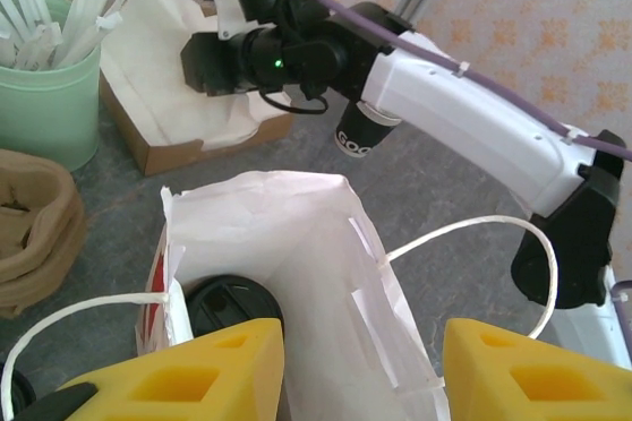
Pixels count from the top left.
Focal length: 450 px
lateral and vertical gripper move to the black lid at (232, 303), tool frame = 10.3 centimetres to the left, 17.5 centimetres down.
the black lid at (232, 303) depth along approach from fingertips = 20.3 centimetres.
